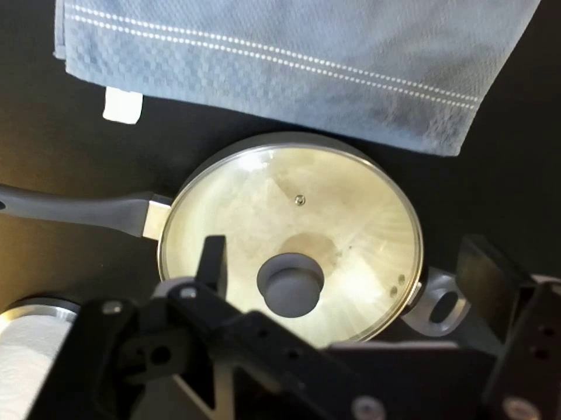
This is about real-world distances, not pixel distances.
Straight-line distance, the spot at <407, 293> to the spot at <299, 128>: 209mm.
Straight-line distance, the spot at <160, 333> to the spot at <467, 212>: 481mm.
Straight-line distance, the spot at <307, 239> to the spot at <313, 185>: 54mm.
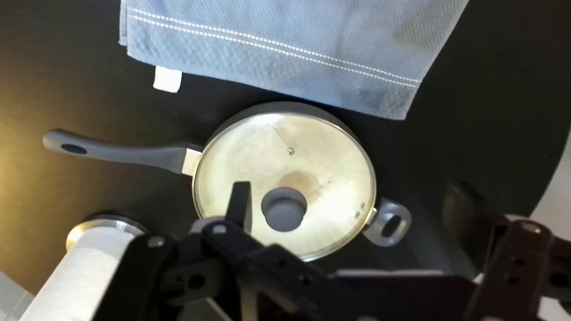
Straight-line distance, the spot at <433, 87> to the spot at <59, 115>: 570mm.
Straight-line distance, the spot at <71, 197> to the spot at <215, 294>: 620mm.
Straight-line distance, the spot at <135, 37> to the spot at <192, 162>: 185mm.
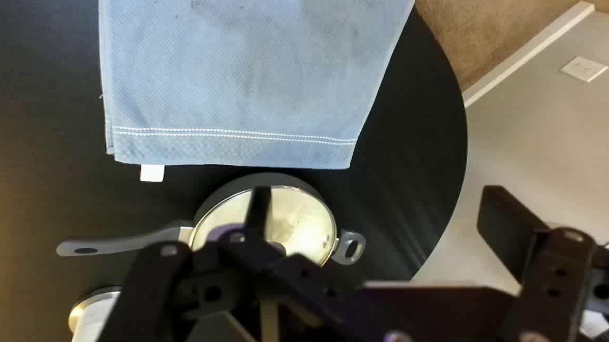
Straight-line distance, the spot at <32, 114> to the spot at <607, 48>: 1857mm.
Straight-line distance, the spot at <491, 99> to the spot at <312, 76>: 1381mm.
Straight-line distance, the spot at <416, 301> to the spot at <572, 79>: 1784mm.
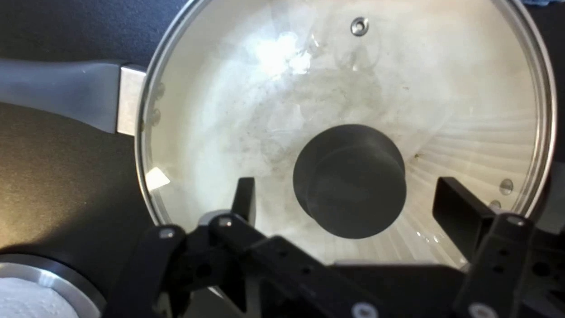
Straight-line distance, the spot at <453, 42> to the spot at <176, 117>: 198mm.
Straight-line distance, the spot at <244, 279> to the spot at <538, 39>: 212mm.
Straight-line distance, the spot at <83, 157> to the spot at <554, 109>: 366mm.
